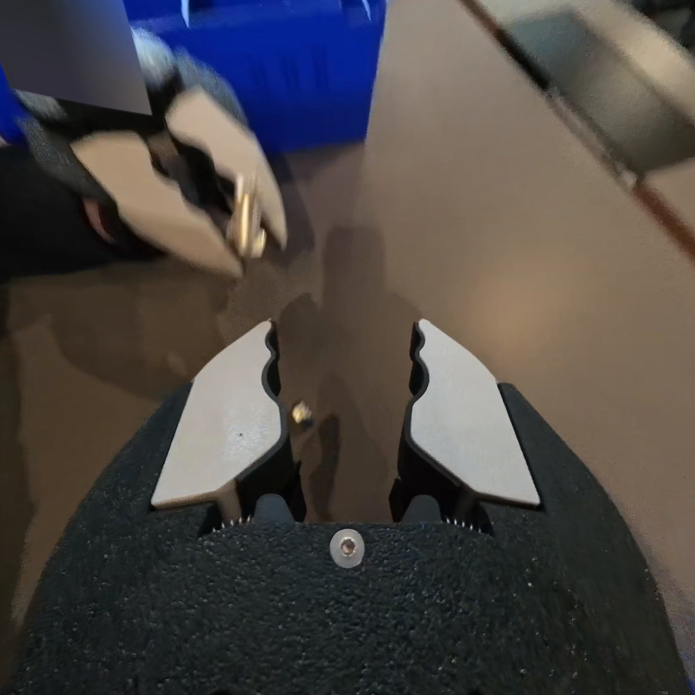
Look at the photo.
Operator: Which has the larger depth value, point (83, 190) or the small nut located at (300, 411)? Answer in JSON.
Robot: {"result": "small nut located at (300, 411)"}
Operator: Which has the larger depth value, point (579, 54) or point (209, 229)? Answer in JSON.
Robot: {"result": "point (579, 54)"}
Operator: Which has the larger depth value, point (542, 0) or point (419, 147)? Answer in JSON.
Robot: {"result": "point (542, 0)"}
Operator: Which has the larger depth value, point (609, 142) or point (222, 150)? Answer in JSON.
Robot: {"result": "point (609, 142)"}
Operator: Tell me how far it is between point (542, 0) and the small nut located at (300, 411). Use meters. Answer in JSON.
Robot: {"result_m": 0.564}
